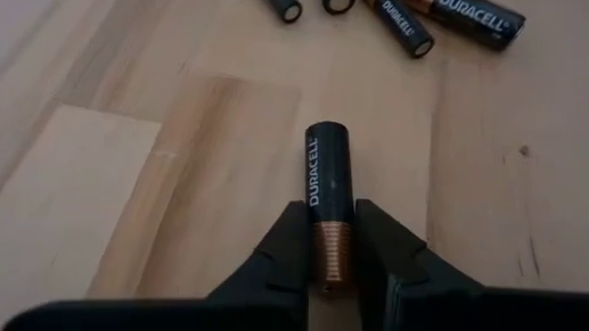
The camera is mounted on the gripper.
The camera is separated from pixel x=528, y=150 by twelve centimetres.
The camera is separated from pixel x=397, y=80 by thirteen centimetres.
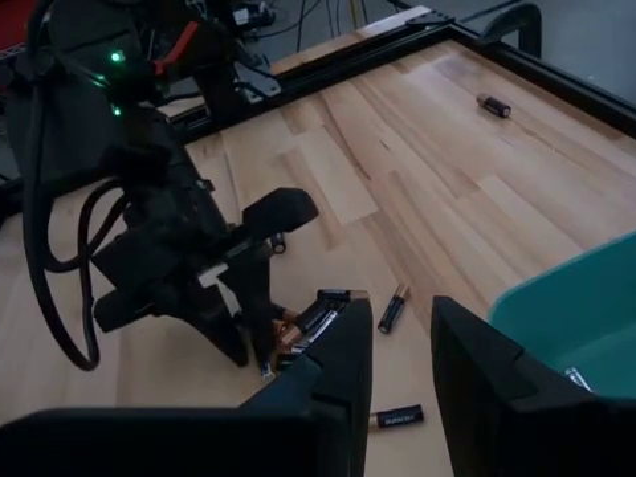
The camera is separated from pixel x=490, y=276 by thirty-four centimetres.
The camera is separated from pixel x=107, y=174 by twenty-seven centimetres.
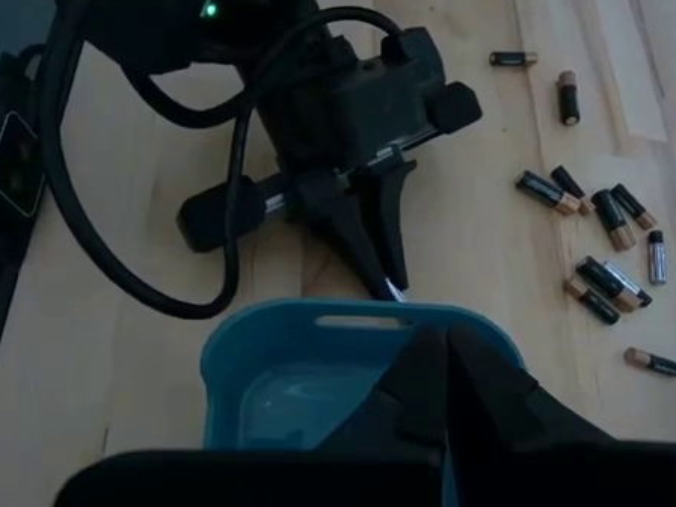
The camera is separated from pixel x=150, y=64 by twenty centimetres.
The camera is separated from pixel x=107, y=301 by twenty-eight centimetres.
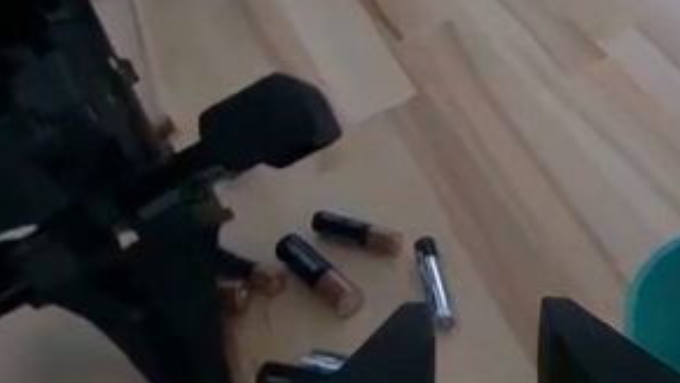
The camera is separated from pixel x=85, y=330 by thirty-six centimetres.
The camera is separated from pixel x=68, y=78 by twenty-seven centimetres.
